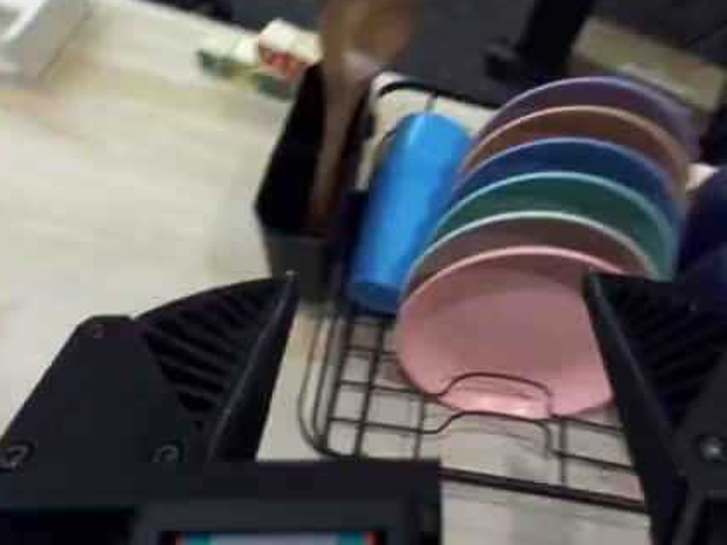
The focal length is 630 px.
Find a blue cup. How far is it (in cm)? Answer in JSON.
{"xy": [414, 176], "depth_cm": 47.9}
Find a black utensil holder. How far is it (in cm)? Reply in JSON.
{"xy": [307, 254], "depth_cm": 40.1}
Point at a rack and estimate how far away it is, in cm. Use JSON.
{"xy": [559, 457], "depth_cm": 47.9}
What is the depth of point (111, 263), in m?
0.493
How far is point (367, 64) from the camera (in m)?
0.413
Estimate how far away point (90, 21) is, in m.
0.616
